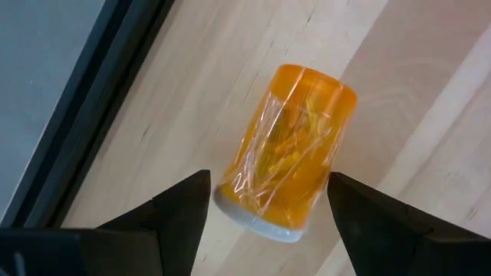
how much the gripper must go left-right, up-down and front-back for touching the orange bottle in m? right: 0.006 m; up: 0.019 m; back: 0.004 m
